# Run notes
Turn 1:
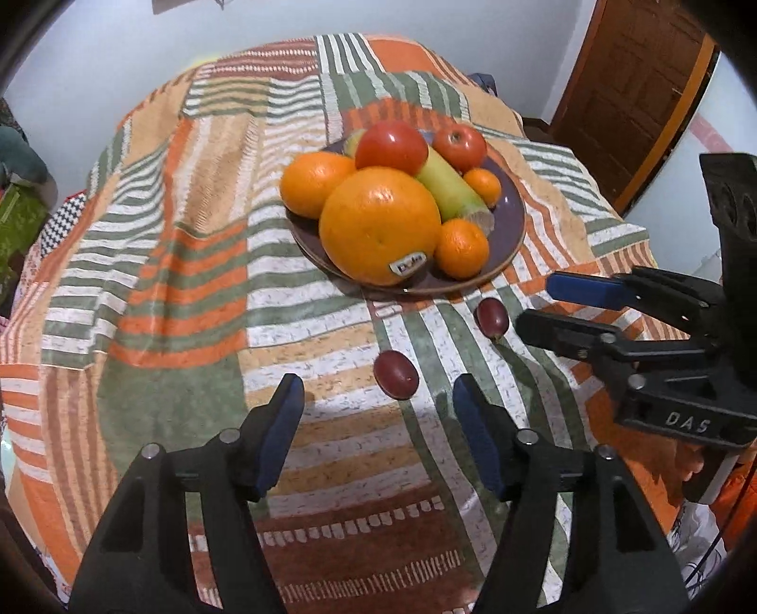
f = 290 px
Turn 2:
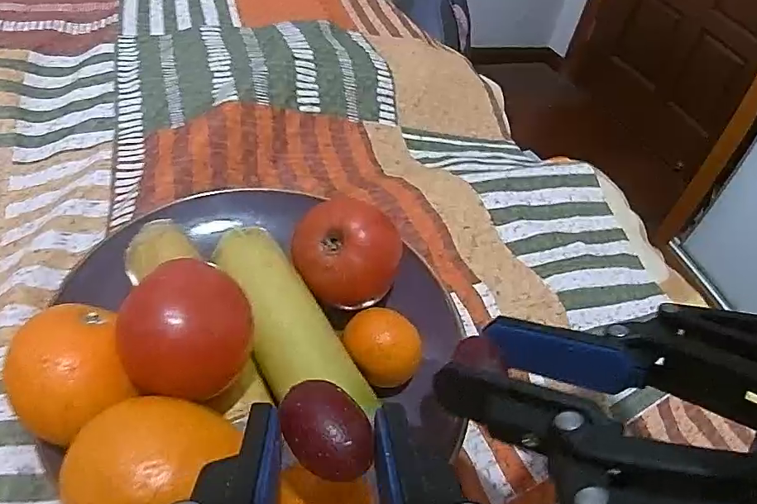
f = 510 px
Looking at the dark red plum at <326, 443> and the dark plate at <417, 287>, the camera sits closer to the dark red plum.
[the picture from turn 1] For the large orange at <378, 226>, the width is 6.4 cm.
